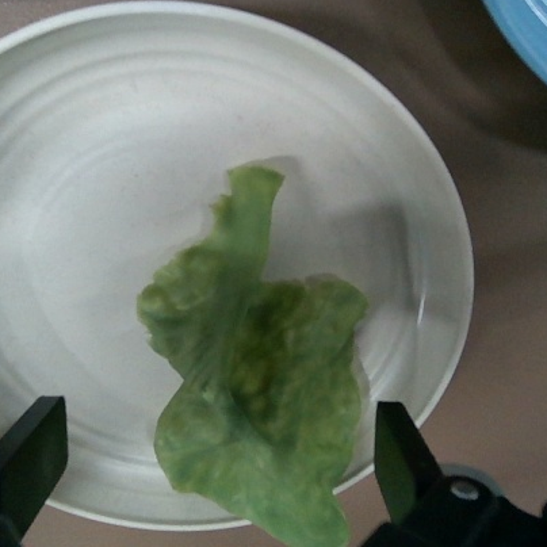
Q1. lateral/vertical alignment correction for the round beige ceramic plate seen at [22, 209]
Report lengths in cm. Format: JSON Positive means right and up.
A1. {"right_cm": -7, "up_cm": 7}

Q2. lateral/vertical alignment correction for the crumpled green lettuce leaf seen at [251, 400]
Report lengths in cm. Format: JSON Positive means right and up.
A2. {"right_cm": 1, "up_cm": 0}

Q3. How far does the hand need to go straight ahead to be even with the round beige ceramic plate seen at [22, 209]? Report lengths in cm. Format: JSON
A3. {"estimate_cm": 2}

